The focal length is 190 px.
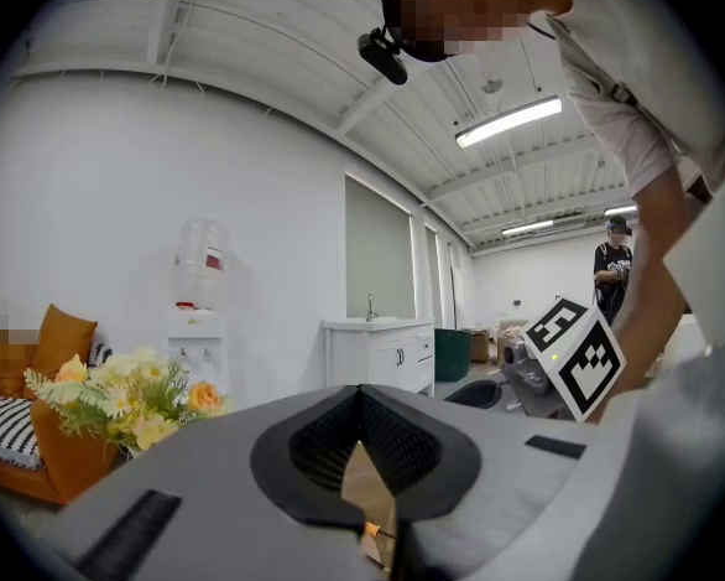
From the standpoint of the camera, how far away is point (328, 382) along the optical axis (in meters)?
1.389

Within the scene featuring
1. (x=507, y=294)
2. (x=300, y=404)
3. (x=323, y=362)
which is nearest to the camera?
(x=300, y=404)

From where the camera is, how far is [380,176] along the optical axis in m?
2.436

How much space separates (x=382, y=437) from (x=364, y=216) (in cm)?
230.8

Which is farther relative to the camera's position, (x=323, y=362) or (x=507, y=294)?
(x=507, y=294)

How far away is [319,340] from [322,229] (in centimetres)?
96.1

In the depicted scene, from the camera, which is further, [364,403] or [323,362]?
[323,362]

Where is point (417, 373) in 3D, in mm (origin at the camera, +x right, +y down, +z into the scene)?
(484, 727, 1530)

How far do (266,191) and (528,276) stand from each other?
18.753ft

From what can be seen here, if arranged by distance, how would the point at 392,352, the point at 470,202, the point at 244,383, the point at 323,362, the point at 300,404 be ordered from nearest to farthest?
the point at 300,404 → the point at 244,383 → the point at 392,352 → the point at 323,362 → the point at 470,202

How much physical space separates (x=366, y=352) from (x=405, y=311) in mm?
1493

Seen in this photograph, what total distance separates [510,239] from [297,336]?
561.1cm

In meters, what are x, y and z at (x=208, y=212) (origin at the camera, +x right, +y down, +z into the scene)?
(-1.014, -0.518, 0.967)

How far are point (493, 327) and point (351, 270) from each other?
4575 mm

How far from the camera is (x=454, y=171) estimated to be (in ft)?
7.952

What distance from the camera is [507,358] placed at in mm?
153

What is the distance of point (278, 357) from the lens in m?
1.202

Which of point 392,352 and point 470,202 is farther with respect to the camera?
point 470,202

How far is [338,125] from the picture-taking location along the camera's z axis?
5.193ft

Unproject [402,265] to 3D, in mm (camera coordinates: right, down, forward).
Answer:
(576, -355, 2634)

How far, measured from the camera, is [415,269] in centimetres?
292.6

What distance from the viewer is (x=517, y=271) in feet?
13.567

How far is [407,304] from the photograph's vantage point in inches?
102.35
